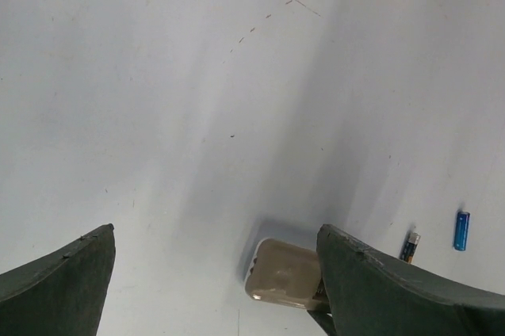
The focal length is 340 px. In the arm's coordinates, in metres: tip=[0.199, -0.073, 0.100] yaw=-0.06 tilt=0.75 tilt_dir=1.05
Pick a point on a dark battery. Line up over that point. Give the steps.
Dark battery: pixel (414, 238)
Spot straight below the gripper: (165, 191)
Gap right in the image ≈ 0.248 m
Gap up in the image ≈ -0.068 m
Image right, in the arm's axes = (cos(yaw), sin(yaw)) = (cos(-0.06), sin(-0.06)) = (0.998, -0.060)
Image up, in the arm's axes = (-sin(yaw), cos(yaw)) = (0.060, 0.998)
Move = gap right · image right + gap up · image up = 0.248 · (0.998, -0.060) + (-0.068) · (0.060, 0.998) = (0.243, -0.083) m
Goal = tip + move = (0.199, -0.073) + (0.243, -0.083) = (0.442, -0.156) m
Distance to move = √(0.243² + (-0.083)²) = 0.257 m
Lined up before the move (within 0.02 m)? 0.257 ≥ 0.02, so no
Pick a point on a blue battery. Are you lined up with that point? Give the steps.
Blue battery: pixel (463, 215)
Spot straight below the gripper: (165, 191)
Gap right in the image ≈ 0.322 m
Gap up in the image ≈ -0.055 m
Image right, in the arm's axes = (cos(yaw), sin(yaw)) = (cos(-0.06), sin(-0.06)) = (0.998, -0.060)
Image up, in the arm's axes = (-sin(yaw), cos(yaw)) = (0.060, 0.998)
Move = gap right · image right + gap up · image up = 0.322 · (0.998, -0.060) + (-0.055) · (0.060, 0.998) = (0.318, -0.074) m
Goal = tip + move = (0.199, -0.073) + (0.318, -0.074) = (0.517, -0.147) m
Distance to move = √(0.318² + (-0.074)²) = 0.326 m
Lined up (within 0.02 m)? 0.326 ≥ 0.02, so no
